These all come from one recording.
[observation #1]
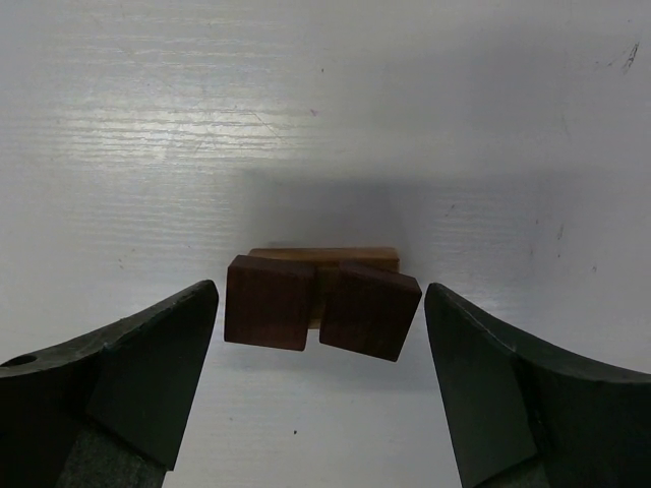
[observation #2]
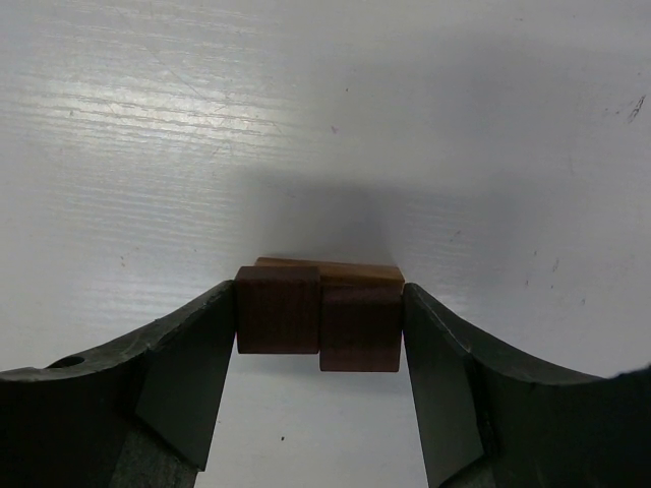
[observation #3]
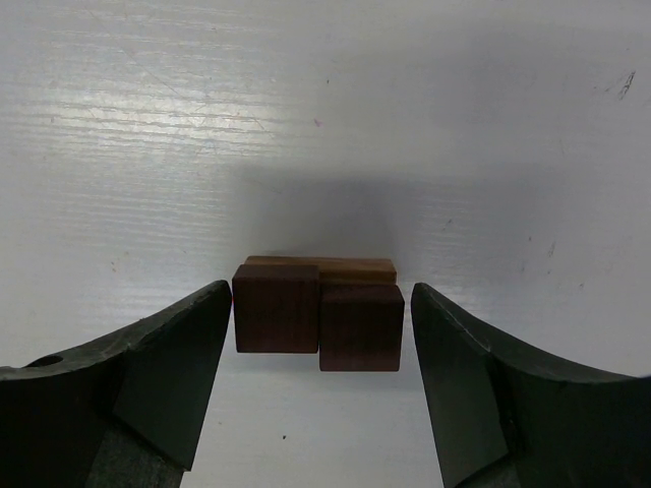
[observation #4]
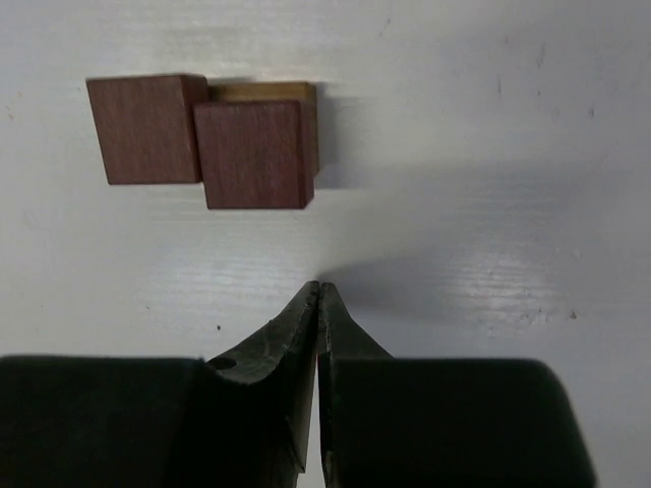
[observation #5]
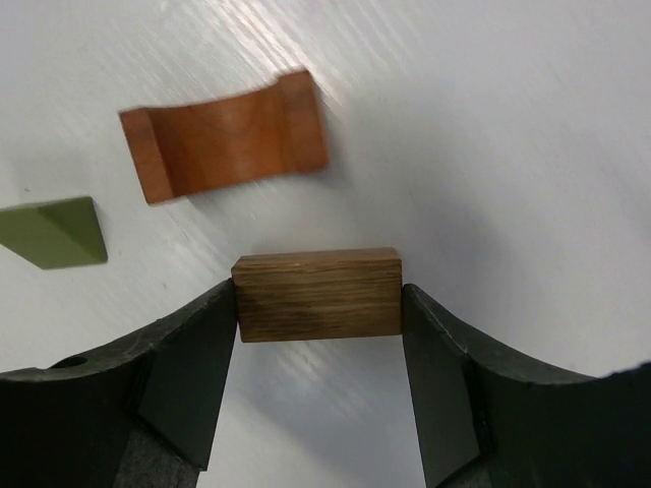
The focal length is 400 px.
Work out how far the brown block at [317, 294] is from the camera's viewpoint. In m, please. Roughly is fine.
0.15 m
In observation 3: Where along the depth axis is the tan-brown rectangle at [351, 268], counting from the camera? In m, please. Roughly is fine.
0.16 m
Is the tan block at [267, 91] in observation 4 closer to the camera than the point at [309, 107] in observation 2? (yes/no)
yes
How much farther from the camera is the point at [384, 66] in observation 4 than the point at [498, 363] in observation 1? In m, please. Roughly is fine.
0.04 m
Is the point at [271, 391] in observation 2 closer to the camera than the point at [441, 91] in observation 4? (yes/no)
no
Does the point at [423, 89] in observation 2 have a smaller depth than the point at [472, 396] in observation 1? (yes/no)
no
